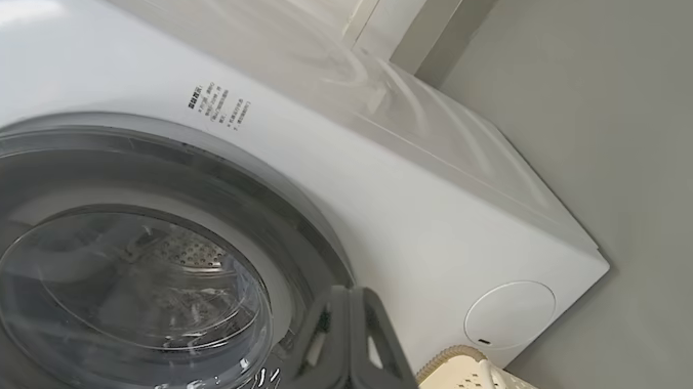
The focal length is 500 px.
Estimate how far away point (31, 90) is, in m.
0.385
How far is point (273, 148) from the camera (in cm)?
42.7
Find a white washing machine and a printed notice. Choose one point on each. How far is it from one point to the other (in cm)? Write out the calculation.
White washing machine: pixel (98, 160), depth ~ 38.3 cm
Printed notice: pixel (212, 100), depth ~ 40.3 cm
Offset in the image plane ~ 9.6 cm
Depth offset = 40.3 - 38.3 = 2.0 cm
Straight-line distance = sqrt(offset in the image plane**2 + depth offset**2) = sqrt(9.6**2 + 2.0**2) = 9.8 cm
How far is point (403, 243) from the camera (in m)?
0.492
